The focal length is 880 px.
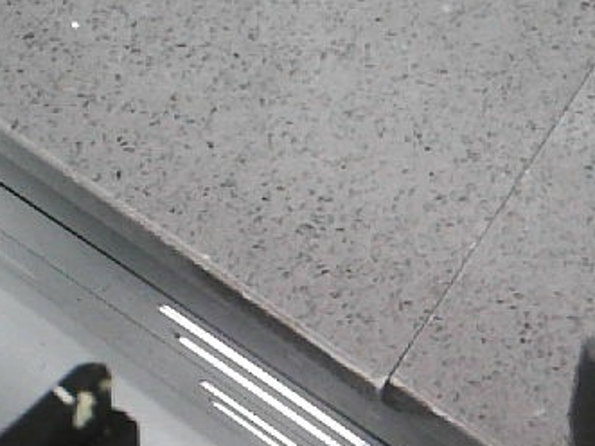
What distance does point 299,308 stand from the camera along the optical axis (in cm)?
30.8

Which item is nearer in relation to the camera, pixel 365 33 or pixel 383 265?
pixel 383 265

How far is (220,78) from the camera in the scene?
34.0 cm

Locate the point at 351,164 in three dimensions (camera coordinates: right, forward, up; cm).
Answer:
(2.0, 32.7, 2.2)

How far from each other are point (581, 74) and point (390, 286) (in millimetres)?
116

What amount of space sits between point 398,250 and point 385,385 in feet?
0.155

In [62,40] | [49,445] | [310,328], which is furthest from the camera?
[62,40]

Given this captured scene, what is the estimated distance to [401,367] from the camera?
300 mm

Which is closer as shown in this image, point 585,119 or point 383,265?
point 383,265

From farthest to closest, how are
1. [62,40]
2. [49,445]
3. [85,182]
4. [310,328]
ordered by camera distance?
[62,40] → [85,182] → [310,328] → [49,445]

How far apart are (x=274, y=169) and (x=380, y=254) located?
50mm

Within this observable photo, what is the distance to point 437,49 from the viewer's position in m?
0.345

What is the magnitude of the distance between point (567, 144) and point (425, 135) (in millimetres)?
54

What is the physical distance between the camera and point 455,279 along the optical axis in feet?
1.020

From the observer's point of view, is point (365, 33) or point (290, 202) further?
point (365, 33)

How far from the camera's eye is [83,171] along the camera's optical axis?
1.071 ft

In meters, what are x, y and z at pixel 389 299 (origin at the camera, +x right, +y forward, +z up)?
(0.032, 0.309, -0.027)

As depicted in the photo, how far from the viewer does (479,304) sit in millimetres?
308

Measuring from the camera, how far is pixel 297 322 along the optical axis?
30.7cm

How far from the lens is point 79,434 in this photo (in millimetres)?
97

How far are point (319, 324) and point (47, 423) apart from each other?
21.2 centimetres

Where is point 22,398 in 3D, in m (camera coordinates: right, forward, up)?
(-0.348, 1.157, -0.221)

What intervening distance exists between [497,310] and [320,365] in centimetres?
6.5
